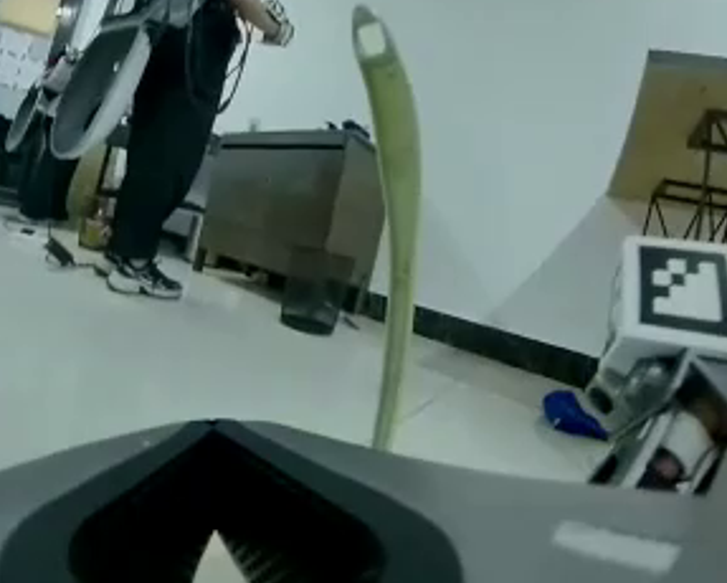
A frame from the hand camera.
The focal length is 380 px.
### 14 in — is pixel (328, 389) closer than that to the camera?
No.

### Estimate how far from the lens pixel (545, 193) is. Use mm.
Estimated at 1606 mm.

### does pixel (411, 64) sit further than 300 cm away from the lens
No.

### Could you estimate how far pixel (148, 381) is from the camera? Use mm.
I'd say 550 mm.

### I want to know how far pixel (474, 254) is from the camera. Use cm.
Depth: 173.0 cm.

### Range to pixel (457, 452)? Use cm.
The camera is 70.1 cm from pixel (457, 452).

